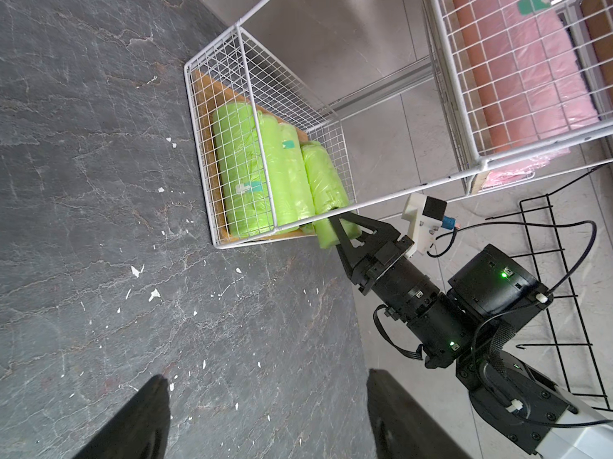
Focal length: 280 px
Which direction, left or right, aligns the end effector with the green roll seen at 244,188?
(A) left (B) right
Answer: A
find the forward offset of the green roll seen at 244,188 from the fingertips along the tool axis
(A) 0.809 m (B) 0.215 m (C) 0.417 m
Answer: B
